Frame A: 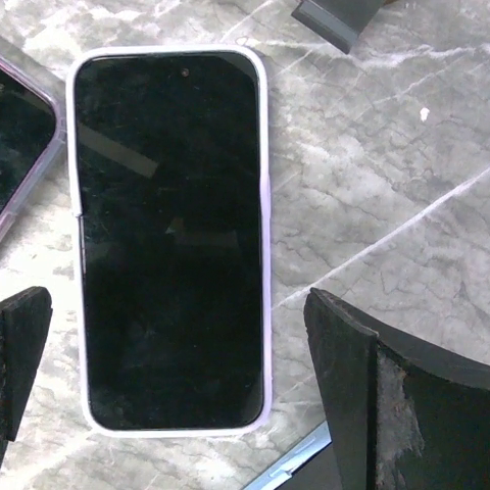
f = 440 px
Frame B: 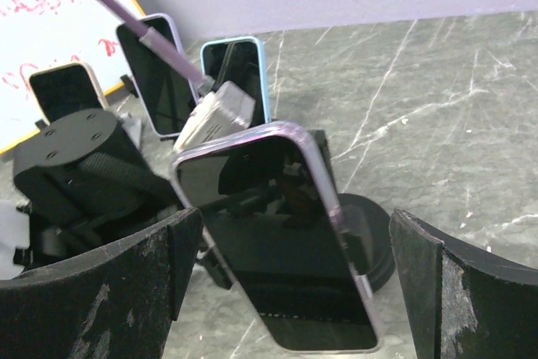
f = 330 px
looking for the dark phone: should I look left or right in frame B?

left

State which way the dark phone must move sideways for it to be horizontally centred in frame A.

right

